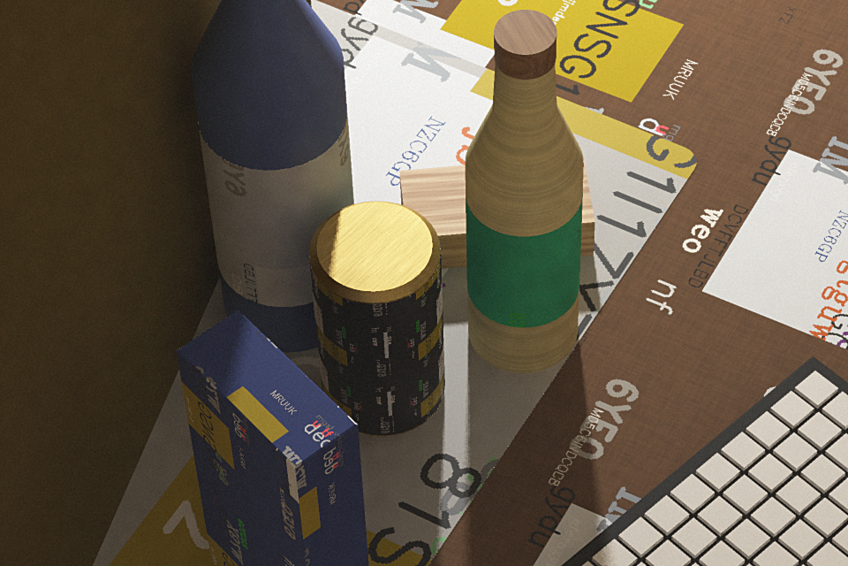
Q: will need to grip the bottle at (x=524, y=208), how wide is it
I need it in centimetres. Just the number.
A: 6
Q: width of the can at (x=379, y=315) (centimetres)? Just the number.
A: 6
